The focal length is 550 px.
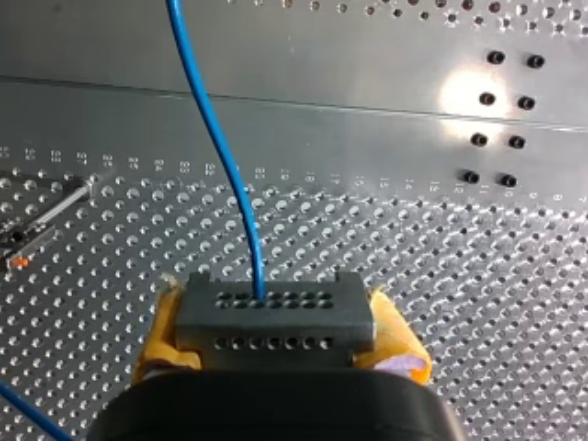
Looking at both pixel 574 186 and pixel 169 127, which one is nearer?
pixel 169 127

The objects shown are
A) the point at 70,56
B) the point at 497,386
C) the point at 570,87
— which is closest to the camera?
the point at 70,56

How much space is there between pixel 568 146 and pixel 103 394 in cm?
44.2

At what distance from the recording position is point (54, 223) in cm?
43.9

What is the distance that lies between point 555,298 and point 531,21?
0.749 feet

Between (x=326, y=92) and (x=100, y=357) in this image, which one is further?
(x=100, y=357)

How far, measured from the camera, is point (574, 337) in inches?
19.57

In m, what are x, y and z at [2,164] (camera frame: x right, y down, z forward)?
(-0.227, -0.044, 0.424)

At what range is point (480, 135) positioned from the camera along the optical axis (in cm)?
43.7

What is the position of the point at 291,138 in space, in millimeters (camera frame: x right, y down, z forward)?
(-2, -64, 432)

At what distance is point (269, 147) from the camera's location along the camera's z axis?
0.433m

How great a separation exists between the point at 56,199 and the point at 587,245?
43.5cm

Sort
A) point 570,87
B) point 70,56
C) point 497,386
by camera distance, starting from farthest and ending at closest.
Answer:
1. point 497,386
2. point 570,87
3. point 70,56

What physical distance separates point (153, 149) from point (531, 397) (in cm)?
40.1

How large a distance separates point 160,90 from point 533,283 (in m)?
0.345

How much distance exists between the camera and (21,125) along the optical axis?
1.368 ft

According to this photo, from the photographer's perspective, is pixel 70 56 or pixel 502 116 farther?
pixel 502 116

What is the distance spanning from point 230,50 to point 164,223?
14.5 centimetres

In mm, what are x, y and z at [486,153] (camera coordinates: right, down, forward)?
(150, -52, 445)

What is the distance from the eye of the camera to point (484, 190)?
0.454 metres

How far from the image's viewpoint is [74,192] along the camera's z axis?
0.411m

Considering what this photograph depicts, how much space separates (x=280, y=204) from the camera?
1.474 feet

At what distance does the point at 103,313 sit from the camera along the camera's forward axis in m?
0.465
